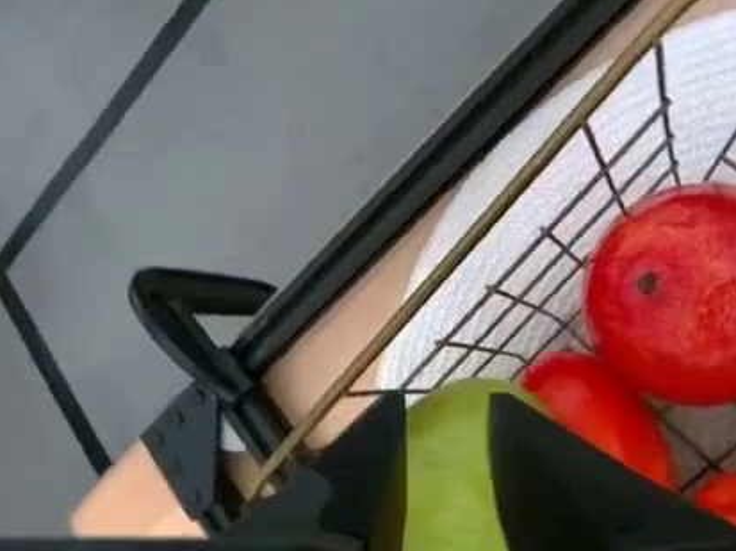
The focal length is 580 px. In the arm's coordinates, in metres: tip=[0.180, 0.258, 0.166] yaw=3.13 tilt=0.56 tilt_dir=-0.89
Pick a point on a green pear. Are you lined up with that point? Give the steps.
Green pear: at (453, 532)
Going straight down, the gripper lands at: (559, 384)
Gap right in the picture ≈ -0.019 m
Gap up in the picture ≈ -0.039 m
Picture right, in the arm's axes = (cos(yaw), sin(yaw)) = (cos(3.13), sin(3.13)) = (-1.000, 0.012)
Picture up, in the arm's axes = (-sin(yaw), cos(yaw)) = (-0.012, -1.000)
Move = gap right * picture right + gap up * picture up = -0.019 * (-1.000, 0.012) + (-0.039) * (-0.012, -1.000) = (0.019, 0.039) m
New position = tip + move = (0.180, 0.258) + (0.019, 0.039) = (0.199, 0.297) m
Distance to move = sqrt(0.019^2 + 0.039^2) = 0.043 m
Lined up (within 0.02 m)? 0.043 >= 0.02, so no
